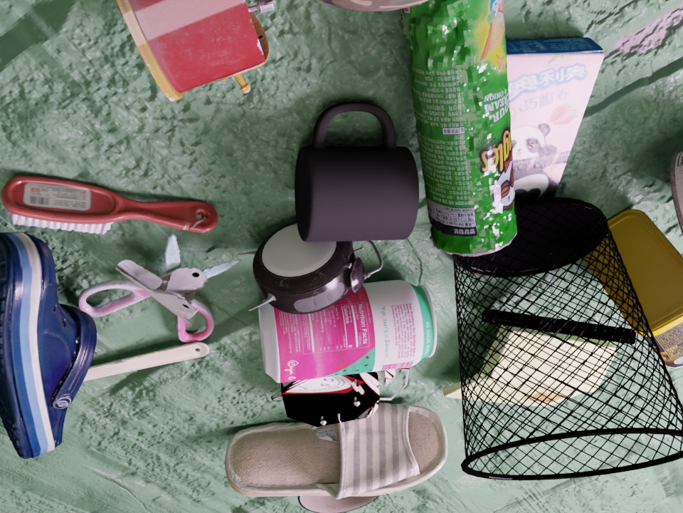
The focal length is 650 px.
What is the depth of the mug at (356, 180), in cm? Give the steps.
Endpoints: (356, 101), (356, 241)
Real size ≈ 11.5 cm
Apparent size = 241 - 101 = 140 px
Distance from the camera = focal length * real size / apparent size = 650 * 11.5 / 140 = 53.4 cm
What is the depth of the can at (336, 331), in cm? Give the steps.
Endpoints: (261, 342), (436, 321)
Real size ≈ 17.6 cm
Apparent size = sqrt((436 - 261)^2 + (342 - 321)^2) = 176 px
Distance from the camera = focal length * real size / apparent size = 650 * 17.6 / 176 = 65.0 cm
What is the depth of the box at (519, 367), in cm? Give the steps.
Endpoints: (445, 392), (615, 345)
Real size ≈ 21.3 cm
Apparent size = sqrt((615 - 445)^2 + (392 - 345)^2) = 176 px
Distance from the camera = focal length * real size / apparent size = 650 * 21.3 / 176 = 78.7 cm
